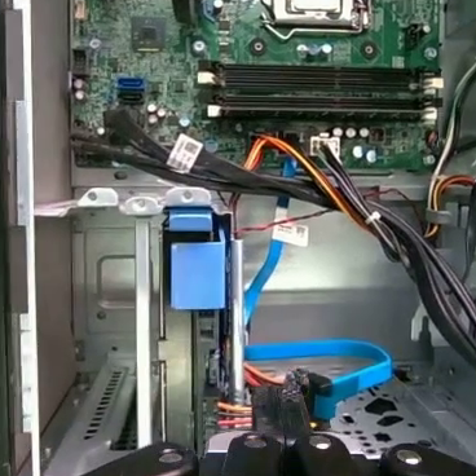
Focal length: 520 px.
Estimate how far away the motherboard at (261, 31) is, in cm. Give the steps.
Actual size ≈ 24.2 cm
Endpoints: (73, 31), (439, 31)
Size in the image = 439 - 73 = 366 px
Distance = focal length · actual size / size in the image = 520 · 24.2 / 366 = 34.4 cm
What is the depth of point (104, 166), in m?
0.326
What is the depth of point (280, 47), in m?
0.337
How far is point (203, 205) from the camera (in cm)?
19.8
